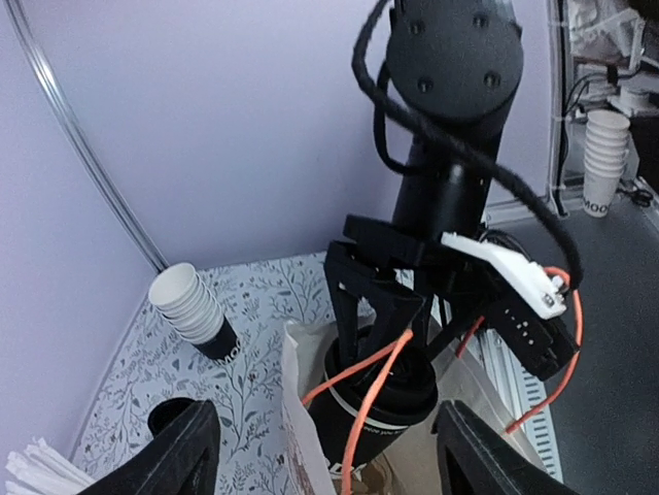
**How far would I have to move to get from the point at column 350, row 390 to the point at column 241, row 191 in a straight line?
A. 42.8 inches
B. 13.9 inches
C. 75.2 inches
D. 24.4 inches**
D

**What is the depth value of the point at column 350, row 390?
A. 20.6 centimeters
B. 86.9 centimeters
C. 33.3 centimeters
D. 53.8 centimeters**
A

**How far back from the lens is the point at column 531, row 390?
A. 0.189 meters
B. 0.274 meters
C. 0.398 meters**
C

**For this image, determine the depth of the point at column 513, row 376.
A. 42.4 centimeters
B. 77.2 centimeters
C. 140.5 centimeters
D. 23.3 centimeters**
A

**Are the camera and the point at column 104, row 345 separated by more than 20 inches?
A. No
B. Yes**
B

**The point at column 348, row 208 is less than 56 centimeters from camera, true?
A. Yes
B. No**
B

